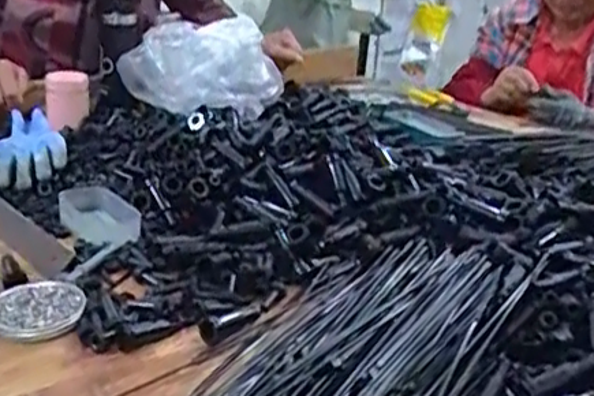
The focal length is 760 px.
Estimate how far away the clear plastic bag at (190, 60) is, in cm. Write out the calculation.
Edges: (116, 68), (278, 69)
True size ≈ 25.9 cm
Size in pixels = √((278 − 116)² + (69 − 68)²) = 162 px
Depth = focal length × true size ÷ size in pixels = 760 × 25.9 ÷ 162 = 121.5 cm
